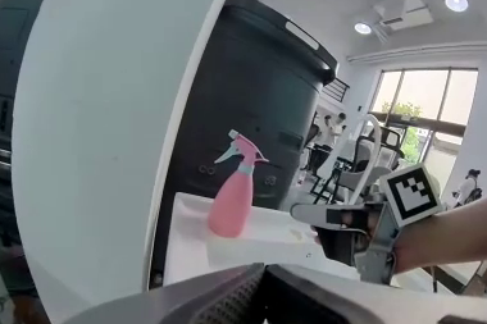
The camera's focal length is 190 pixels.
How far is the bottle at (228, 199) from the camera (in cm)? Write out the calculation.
Real size ≈ 20.4 cm
Edges: (217, 235), (248, 140)
Size in pixels = √((248 − 217)² + (235 − 140)²) = 100 px
Distance from the camera = focal length × real size / size in pixels = 190 × 20.4 / 100 = 38.8 cm
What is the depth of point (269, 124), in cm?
60.2
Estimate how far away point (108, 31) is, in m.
0.145
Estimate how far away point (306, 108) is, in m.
0.677
